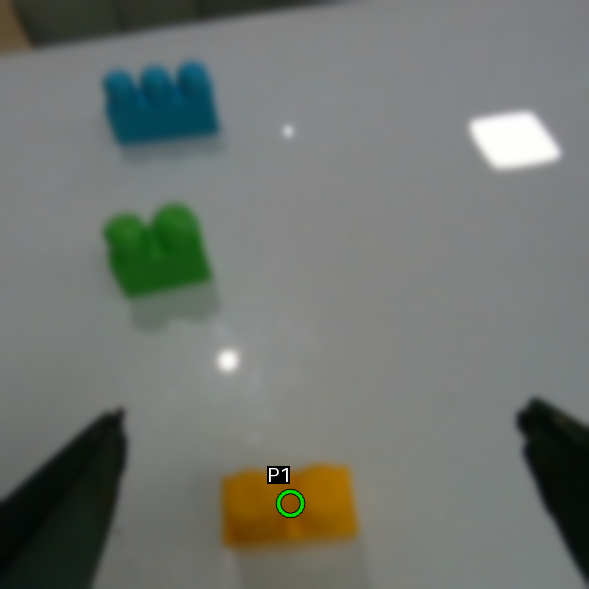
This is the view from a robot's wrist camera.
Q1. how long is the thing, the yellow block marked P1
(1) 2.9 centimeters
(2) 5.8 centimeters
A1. 2

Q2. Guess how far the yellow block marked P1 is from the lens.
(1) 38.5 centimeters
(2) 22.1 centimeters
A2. 2

